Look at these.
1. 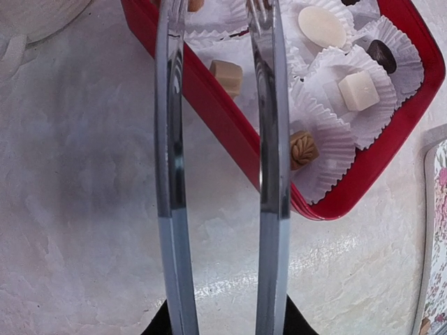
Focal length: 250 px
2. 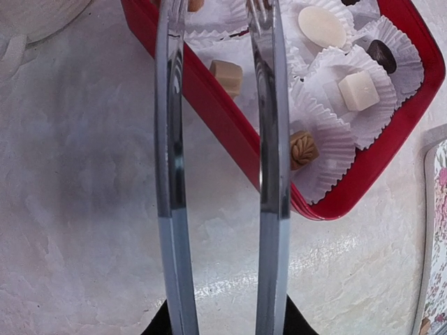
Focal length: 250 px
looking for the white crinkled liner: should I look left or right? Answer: right
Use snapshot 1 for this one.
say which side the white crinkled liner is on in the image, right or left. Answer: right
